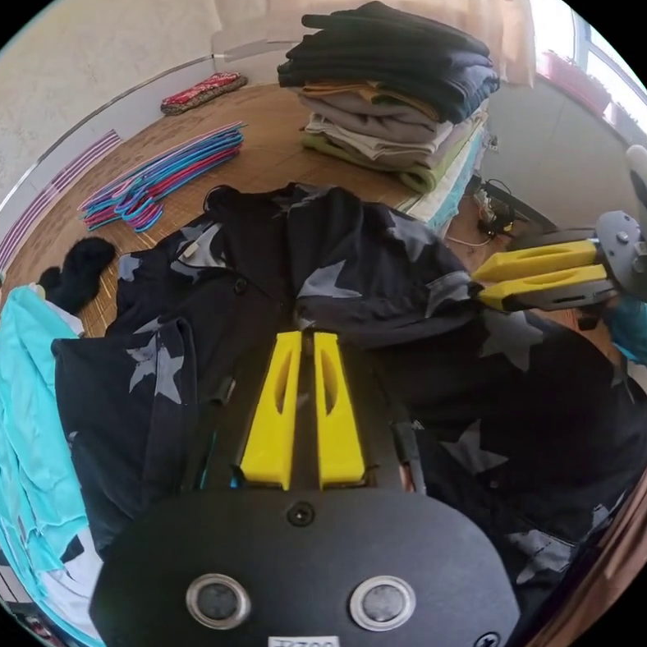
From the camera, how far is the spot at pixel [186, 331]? 22.3 cm
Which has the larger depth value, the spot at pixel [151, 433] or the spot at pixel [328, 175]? the spot at pixel [328, 175]
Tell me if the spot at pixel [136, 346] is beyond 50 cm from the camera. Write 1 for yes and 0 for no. 0
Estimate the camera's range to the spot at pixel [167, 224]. 36.0 cm
